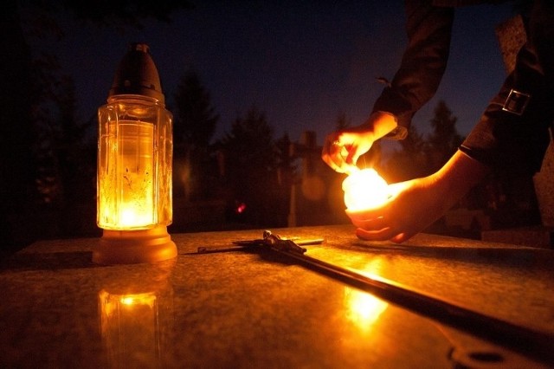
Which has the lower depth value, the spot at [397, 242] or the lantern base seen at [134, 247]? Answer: The lantern base seen at [134, 247].
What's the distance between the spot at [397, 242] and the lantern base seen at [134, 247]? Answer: Approximately 40.4 cm.
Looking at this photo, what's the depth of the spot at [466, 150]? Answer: Approximately 58.2 cm.
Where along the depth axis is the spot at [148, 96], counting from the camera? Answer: Approximately 56.7 cm.
